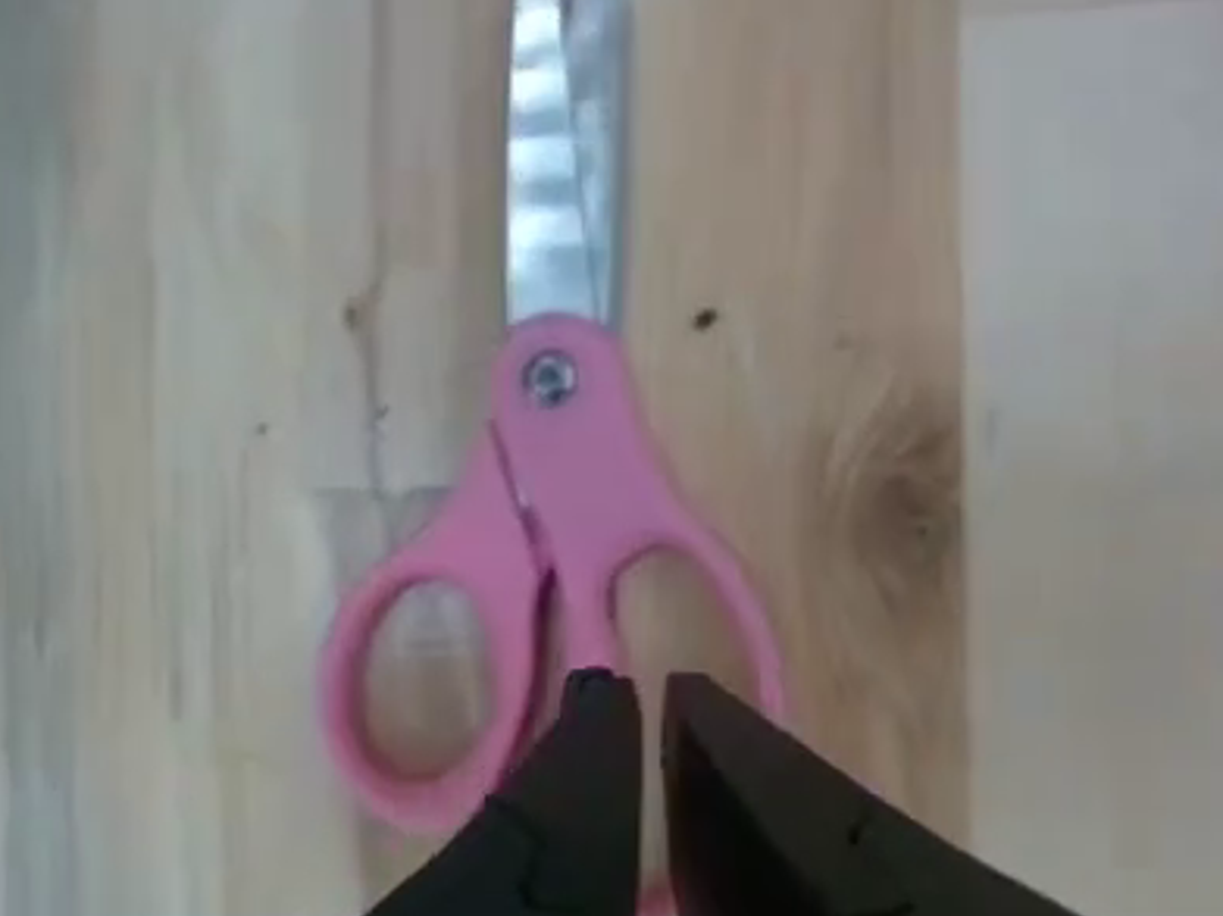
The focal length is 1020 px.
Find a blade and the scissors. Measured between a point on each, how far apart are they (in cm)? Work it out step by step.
Blade: pixel (564, 176), depth ≈ 13.2 cm
Scissors: pixel (564, 501), depth ≈ 12.7 cm
Offset across the image ≈ 4.3 cm
Depth offset = 13.2 - 12.7 = 0.5 cm
Total distance = √(offset across the image² + depth offset²) = √(4.3² + 0.5²) = 4.3 cm
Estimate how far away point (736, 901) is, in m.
0.08
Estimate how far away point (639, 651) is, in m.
0.13
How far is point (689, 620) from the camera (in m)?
0.13
